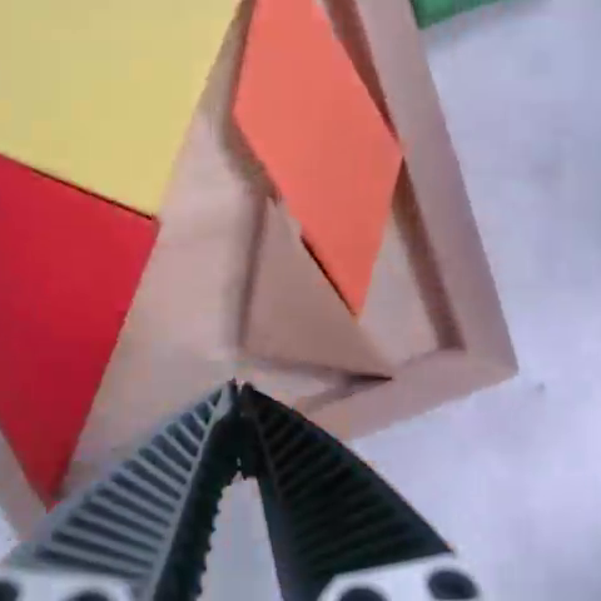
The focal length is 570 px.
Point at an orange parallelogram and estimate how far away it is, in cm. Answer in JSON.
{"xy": [322, 164], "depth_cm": 11.3}
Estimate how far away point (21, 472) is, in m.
0.129
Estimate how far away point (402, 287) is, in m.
0.123
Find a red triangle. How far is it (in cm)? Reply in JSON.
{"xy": [10, 288], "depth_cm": 11.6}
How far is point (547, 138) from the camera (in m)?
0.117
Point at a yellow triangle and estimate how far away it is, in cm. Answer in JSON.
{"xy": [60, 75], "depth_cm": 10.6}
